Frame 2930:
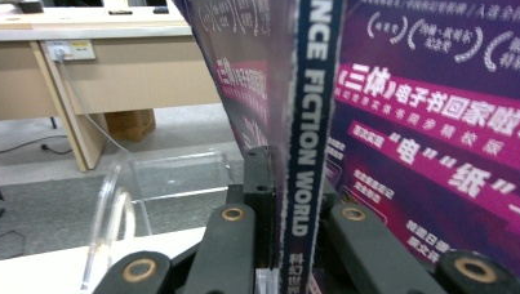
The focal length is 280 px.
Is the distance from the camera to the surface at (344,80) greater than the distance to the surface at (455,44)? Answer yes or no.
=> yes
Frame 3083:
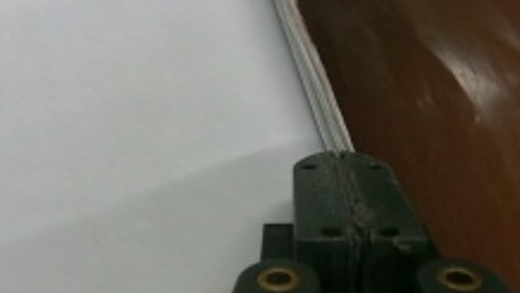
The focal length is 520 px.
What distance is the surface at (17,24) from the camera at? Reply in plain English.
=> 12.4 centimeters.
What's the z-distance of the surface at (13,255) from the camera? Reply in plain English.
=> I'd say 10.4 centimeters.
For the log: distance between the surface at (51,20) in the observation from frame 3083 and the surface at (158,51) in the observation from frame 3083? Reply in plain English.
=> Just about 2.6 centimeters.
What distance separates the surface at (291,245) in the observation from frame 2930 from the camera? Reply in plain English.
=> 6.7 centimeters or so.
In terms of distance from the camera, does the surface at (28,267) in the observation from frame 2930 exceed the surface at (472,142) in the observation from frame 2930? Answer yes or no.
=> yes
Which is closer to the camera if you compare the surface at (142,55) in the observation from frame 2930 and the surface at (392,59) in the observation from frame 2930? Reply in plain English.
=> The surface at (392,59) in the observation from frame 2930, it seems.
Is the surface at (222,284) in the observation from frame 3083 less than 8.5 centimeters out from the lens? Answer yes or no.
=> no
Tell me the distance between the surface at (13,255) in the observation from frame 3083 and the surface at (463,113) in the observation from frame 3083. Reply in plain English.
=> Close to 10.2 centimeters.
